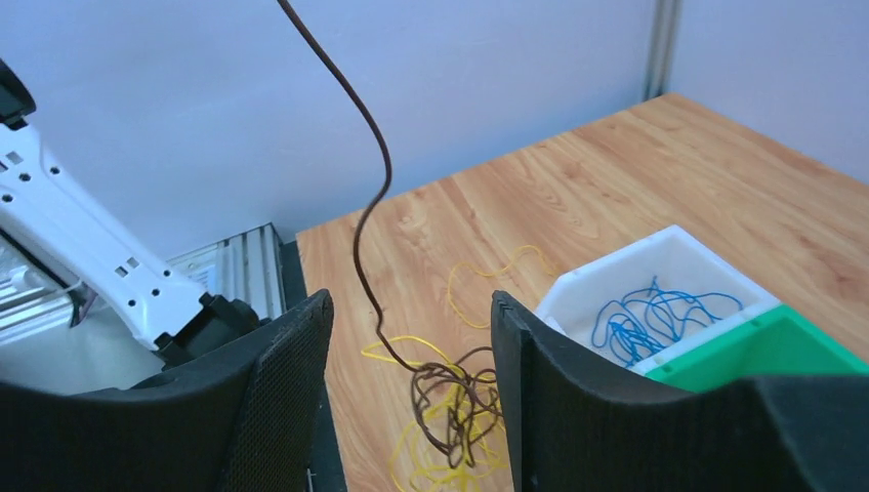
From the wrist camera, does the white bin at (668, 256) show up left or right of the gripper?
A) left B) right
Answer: B
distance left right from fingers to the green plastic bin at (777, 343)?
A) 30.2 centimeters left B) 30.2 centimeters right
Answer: B
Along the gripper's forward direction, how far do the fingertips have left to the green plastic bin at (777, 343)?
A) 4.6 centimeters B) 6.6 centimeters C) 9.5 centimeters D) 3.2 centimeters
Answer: C
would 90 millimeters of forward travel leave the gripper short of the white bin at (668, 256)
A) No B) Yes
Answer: B
